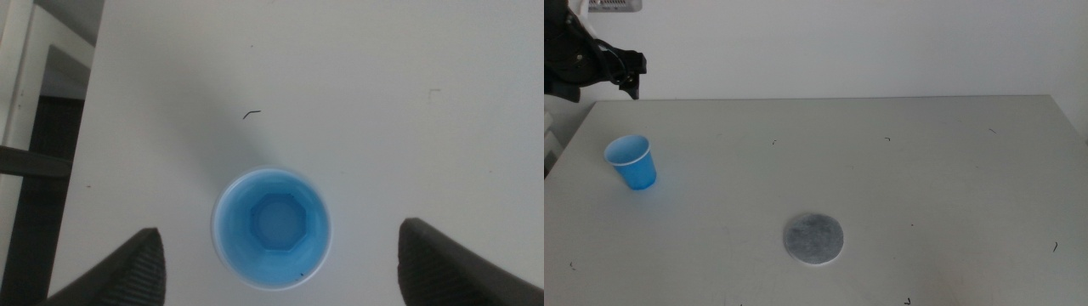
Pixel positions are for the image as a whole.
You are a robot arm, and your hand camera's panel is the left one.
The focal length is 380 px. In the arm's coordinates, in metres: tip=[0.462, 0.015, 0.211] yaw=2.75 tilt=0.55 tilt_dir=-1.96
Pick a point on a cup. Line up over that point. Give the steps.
Cup: pixel (270, 225)
Spot straight below the gripper: (282, 237)
Gap right in the image ≈ -0.008 m
Gap up in the image ≈ 0.010 m
Image right, in the arm's axes = (cos(yaw), sin(yaw)) = (cos(2.75), sin(2.75)) = (-0.924, 0.382)
Image up, in the arm's axes = (-sin(yaw), cos(yaw)) = (-0.382, -0.924)
Move = gap right × image right + gap up × image up = -0.008 × (-0.924, 0.382) + 0.010 × (-0.382, -0.924) = (0.004, -0.012) m
Goal = tip + move = (0.462, 0.015) + (0.004, -0.012) = (0.466, 0.003) m
Distance to move = √(0.004² + (-0.012)²) = 0.013 m
Lined up before moving (within 0.02 m)? 0.013 < 0.02, so yes
